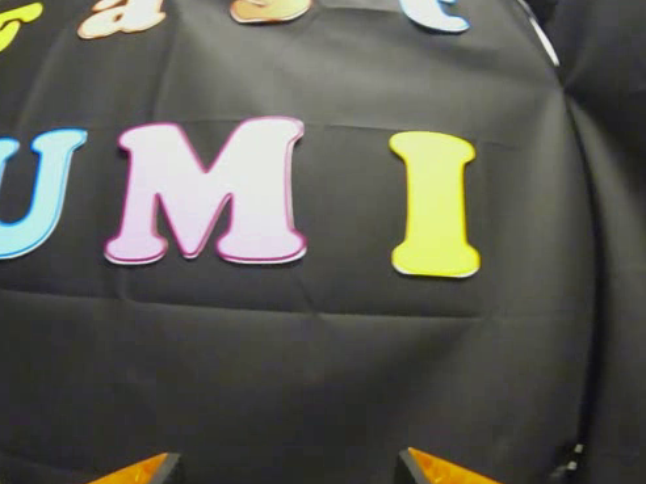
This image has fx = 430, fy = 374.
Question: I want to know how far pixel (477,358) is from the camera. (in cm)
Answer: Around 70.1 centimetres

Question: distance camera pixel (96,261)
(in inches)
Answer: Around 28.1 inches

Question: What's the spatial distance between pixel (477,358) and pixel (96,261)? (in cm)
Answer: Around 71.8 centimetres

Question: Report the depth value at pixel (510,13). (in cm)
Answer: Around 103.4 centimetres

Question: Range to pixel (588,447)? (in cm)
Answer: Around 67.2 centimetres

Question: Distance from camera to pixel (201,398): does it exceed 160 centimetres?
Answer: Nope

